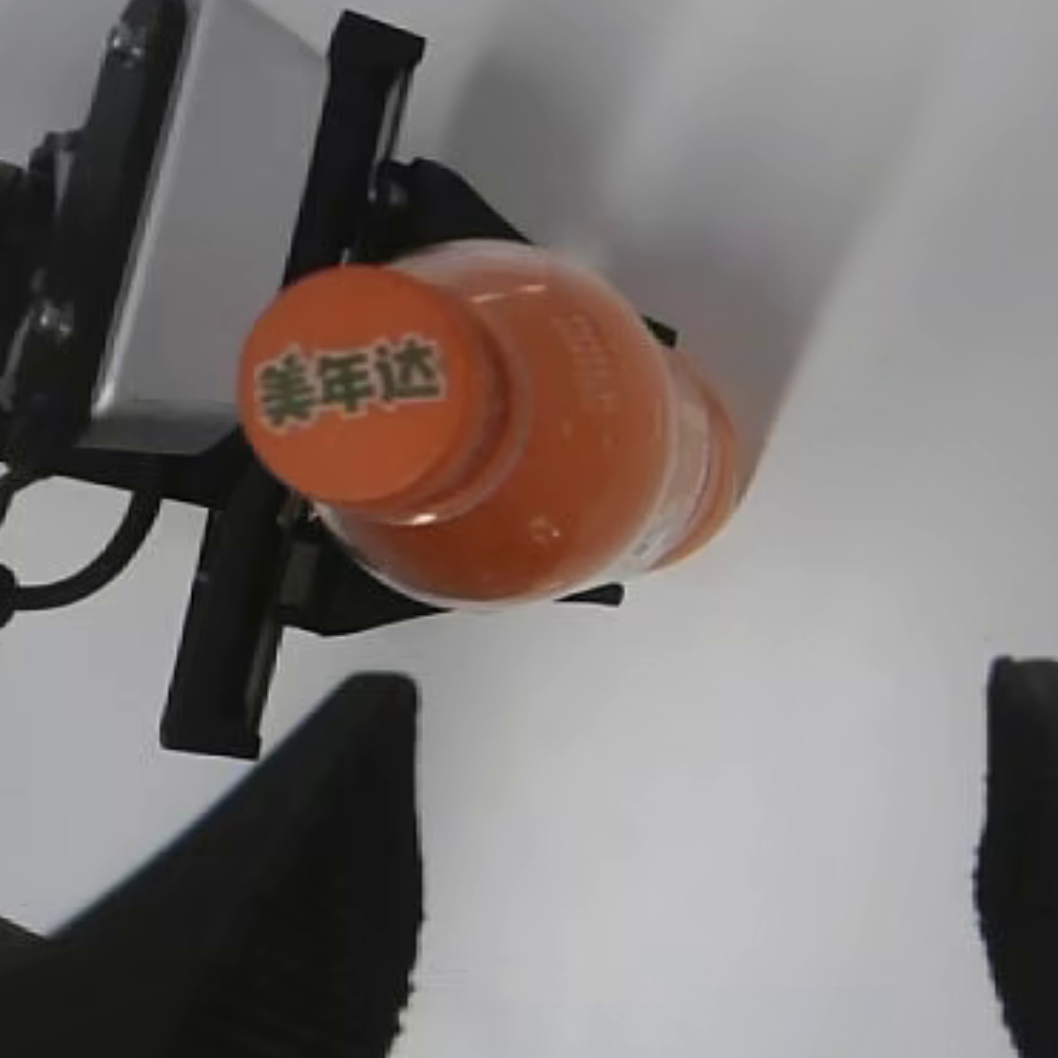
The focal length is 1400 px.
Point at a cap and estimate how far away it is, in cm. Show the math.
Position in the image: (363, 386)
Endpoints: (247, 339), (478, 436)
Size in the image = √((478 - 247)² + (436 - 339)²) = 251 px
True size ≈ 3.0 cm
Distance = focal length · true size / size in the image = 1400 · 3.0 / 251 = 16.7 cm
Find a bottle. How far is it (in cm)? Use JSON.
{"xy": [471, 406], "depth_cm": 16.7}
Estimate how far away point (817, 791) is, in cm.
39.8
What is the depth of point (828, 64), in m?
0.403
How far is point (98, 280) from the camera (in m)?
0.212
